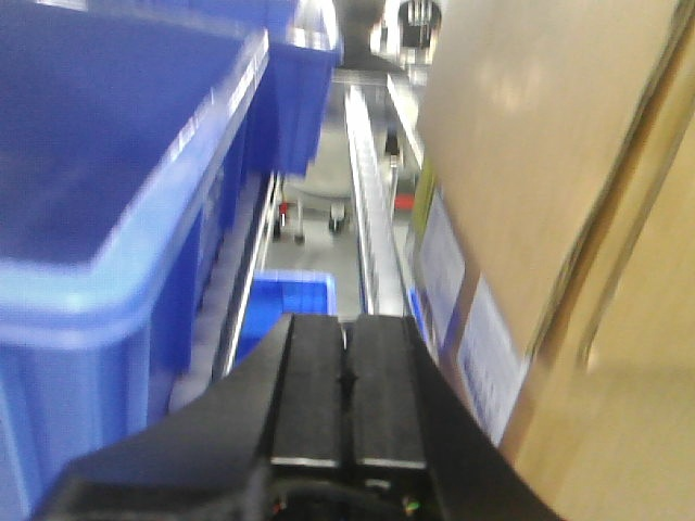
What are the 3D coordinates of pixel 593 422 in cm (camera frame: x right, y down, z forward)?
(11.4, 8.2, 23.7)

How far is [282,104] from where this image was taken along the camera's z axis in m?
0.58

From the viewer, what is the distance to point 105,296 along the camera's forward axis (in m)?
0.17

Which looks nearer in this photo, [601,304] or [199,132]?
[601,304]

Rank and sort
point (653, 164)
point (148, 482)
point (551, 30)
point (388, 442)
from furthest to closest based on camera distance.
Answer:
point (551, 30) > point (653, 164) > point (388, 442) > point (148, 482)

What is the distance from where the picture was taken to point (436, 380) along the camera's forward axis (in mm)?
94

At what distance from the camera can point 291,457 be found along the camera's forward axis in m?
0.07

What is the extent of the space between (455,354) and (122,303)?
0.24 m

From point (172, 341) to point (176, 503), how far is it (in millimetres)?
278

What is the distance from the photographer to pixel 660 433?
247 millimetres

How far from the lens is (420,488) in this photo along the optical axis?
0.07 m

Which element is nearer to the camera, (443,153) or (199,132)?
(199,132)

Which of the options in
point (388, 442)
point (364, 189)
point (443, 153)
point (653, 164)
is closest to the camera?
point (388, 442)

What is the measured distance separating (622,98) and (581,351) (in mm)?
97

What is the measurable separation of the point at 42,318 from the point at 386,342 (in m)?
0.11

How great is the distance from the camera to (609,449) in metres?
0.25

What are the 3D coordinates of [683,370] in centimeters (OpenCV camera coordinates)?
(14.3, 5.5, 22.0)

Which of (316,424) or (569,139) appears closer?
(316,424)

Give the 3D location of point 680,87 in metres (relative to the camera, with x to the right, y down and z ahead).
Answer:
(0.109, -0.047, 0.170)

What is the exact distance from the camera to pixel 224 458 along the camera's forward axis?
0.07 meters

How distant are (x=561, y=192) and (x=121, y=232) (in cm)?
17.0

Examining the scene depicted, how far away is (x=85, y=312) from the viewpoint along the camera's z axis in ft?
0.54

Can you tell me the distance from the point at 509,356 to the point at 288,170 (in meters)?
0.42
